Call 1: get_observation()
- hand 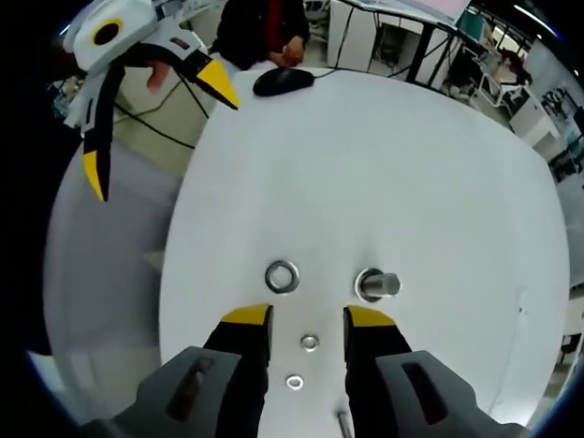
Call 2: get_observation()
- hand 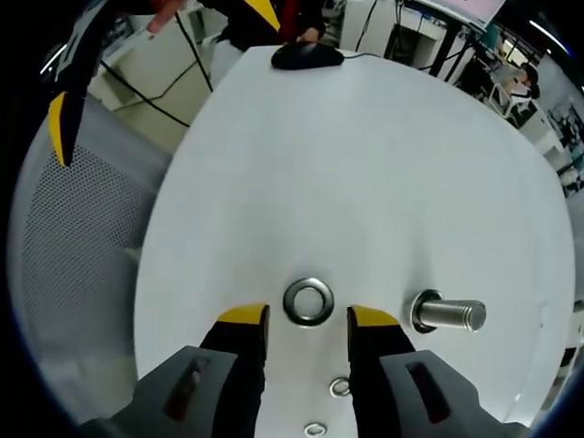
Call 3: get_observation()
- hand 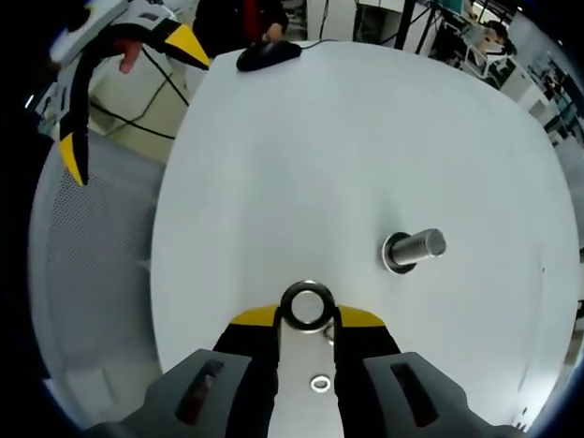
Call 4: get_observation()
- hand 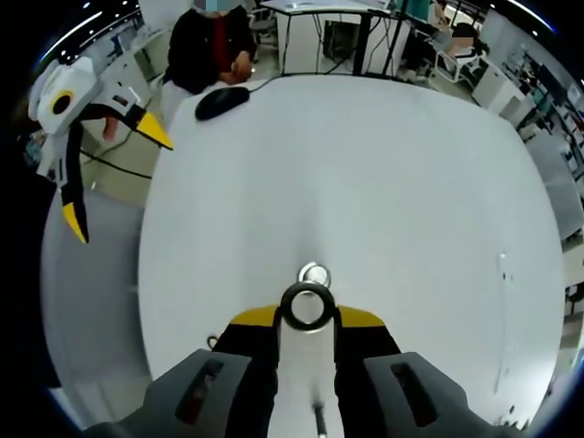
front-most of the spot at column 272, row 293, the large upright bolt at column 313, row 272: the large upright bolt at column 313, row 272
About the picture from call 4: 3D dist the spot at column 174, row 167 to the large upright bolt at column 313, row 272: 0.275 metres
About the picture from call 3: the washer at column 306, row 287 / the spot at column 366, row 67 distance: 0.326 metres
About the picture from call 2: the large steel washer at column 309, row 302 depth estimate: 0.130 metres
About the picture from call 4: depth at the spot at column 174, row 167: 0.276 metres
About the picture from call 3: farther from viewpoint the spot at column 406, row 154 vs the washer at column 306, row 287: the spot at column 406, row 154
